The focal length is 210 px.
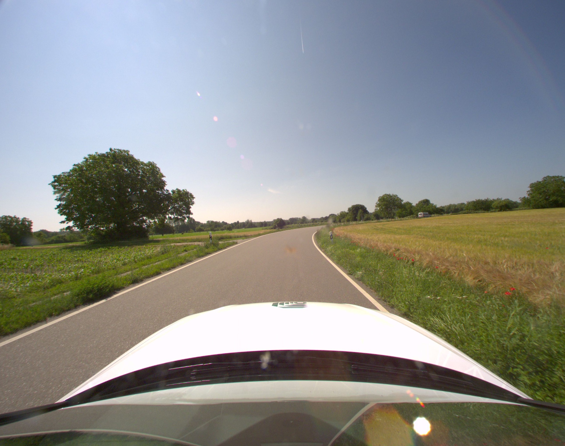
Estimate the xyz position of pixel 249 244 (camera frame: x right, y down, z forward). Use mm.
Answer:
(-2672, 1661, 15318)

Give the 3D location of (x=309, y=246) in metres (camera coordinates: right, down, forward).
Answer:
(1.52, 1.61, 13.76)

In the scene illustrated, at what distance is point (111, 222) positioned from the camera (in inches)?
1288

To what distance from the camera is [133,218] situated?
3610cm

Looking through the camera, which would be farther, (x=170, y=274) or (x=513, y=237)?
(x=513, y=237)

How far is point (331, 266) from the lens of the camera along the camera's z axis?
24.4 feet

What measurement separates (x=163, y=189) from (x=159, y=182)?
1.90m

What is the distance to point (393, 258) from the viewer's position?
297 inches

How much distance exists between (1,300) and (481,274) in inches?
510

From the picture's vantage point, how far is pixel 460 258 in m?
6.45

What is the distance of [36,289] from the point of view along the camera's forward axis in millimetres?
7426

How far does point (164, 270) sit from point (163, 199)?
113 ft

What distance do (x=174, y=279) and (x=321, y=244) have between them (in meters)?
9.87

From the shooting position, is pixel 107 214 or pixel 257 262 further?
pixel 107 214

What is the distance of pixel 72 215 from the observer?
31.5 meters

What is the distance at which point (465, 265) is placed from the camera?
528 centimetres

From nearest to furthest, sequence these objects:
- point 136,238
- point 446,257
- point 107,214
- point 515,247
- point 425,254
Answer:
1. point 446,257
2. point 425,254
3. point 515,247
4. point 107,214
5. point 136,238

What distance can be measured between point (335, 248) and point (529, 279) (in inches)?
262

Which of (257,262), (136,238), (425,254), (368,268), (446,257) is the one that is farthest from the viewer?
(136,238)

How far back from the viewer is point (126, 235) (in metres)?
33.4

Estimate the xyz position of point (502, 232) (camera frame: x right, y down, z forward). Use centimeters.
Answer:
(1469, 71, 1435)

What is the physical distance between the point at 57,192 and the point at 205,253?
37.1m

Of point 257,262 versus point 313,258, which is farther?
point 313,258
